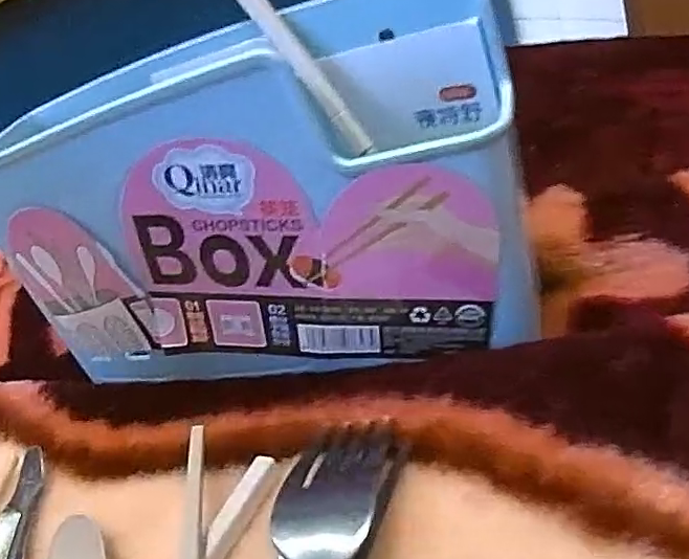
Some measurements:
range to the surface at x=347, y=454:
16.7cm
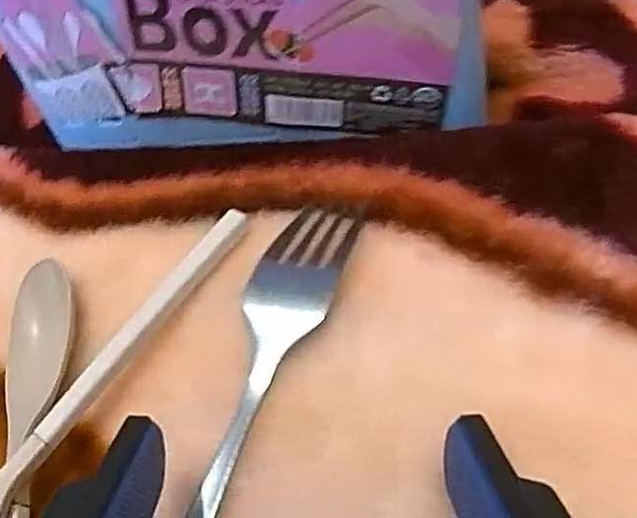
range to the surface at x=101, y=405:
14.9cm
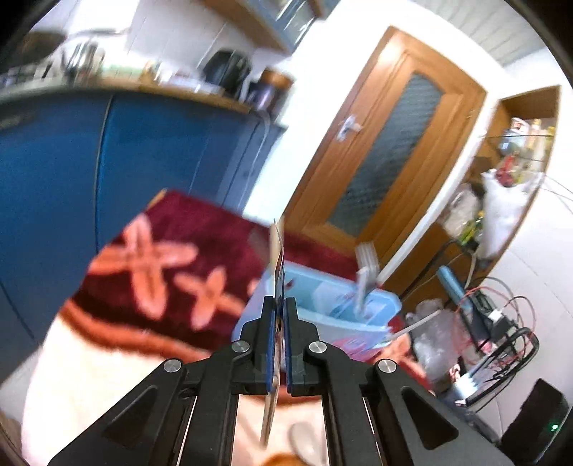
range to the surface at x=362, y=126:
116.3cm
